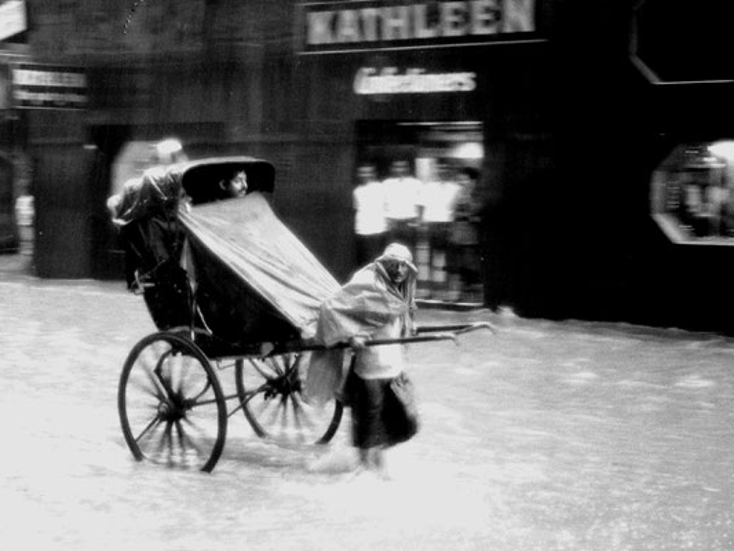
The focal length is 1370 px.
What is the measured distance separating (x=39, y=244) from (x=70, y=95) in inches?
121

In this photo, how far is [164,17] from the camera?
21621mm

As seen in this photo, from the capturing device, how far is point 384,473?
861 centimetres

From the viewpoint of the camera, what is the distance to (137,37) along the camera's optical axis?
871 inches

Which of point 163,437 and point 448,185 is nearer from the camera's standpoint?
point 163,437

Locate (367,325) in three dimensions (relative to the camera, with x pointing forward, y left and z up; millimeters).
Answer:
(8219, 0, -301)

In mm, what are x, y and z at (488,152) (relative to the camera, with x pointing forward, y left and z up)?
(17910, -1582, 1609)

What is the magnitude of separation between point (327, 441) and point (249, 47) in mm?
11867

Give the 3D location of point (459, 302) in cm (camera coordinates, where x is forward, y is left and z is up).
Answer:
(1855, -125, -36)

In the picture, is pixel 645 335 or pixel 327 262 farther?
pixel 327 262

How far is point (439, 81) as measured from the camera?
18.2m

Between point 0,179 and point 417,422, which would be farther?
point 0,179

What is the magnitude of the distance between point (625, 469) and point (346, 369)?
6.59 ft

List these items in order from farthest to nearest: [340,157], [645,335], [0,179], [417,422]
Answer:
1. [0,179]
2. [340,157]
3. [645,335]
4. [417,422]

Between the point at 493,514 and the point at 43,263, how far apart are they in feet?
58.0

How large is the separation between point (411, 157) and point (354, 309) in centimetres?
1083

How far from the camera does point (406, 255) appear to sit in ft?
27.4

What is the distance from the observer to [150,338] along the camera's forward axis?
8.76 meters

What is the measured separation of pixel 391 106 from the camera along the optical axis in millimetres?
18740

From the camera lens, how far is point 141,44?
2207cm

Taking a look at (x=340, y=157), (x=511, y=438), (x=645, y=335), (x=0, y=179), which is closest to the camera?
(x=511, y=438)

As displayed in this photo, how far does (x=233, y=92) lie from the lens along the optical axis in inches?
818

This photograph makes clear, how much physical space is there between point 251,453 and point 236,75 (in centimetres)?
1211
